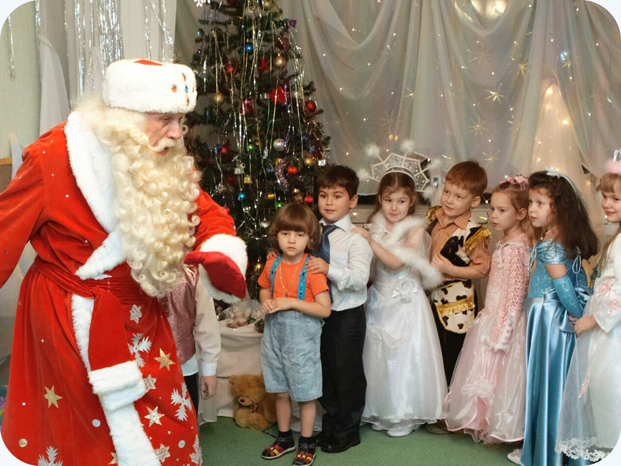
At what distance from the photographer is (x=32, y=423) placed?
1771mm

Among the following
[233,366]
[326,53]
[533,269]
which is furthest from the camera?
[326,53]

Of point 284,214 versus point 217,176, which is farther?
point 217,176

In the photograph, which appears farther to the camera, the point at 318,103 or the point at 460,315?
the point at 318,103

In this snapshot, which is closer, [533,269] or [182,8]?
[533,269]

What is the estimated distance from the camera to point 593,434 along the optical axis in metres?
2.62

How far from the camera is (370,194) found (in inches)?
177

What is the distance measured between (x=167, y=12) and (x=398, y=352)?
2330 mm

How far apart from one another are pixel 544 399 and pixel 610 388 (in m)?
0.39

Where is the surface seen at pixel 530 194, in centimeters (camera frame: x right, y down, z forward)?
(117, -20, 297)

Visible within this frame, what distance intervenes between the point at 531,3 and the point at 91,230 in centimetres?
356

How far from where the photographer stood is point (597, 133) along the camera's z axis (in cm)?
373

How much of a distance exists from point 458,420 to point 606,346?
973mm

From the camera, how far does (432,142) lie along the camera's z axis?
4.14 meters

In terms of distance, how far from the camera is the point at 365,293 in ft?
10.7

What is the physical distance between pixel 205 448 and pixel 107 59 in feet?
7.39

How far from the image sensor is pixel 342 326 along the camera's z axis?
3.21 metres

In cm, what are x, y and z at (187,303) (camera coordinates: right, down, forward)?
(-58, 33, 261)

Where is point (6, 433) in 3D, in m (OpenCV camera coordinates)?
(-0.97, 0.64, 1.77)

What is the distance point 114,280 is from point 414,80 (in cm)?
316

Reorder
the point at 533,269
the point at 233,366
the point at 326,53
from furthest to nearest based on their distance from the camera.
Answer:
the point at 326,53
the point at 233,366
the point at 533,269

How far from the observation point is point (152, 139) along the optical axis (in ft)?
6.10

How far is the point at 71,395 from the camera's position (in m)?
1.75
